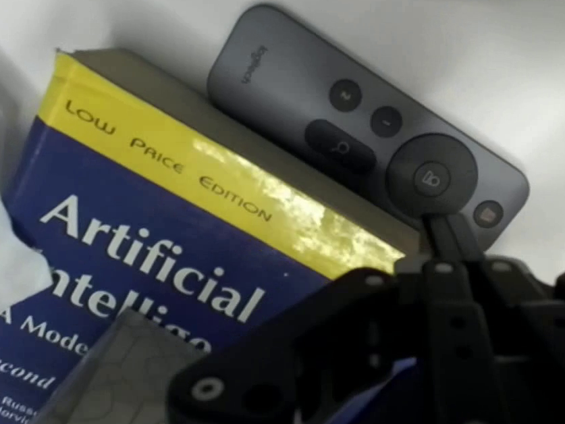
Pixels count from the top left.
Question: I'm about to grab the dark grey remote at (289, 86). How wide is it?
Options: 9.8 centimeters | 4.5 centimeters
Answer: 4.5 centimeters

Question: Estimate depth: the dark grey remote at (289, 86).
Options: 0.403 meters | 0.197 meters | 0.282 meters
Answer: 0.197 meters

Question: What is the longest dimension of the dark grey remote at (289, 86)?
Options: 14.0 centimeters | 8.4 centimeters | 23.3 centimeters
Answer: 14.0 centimeters

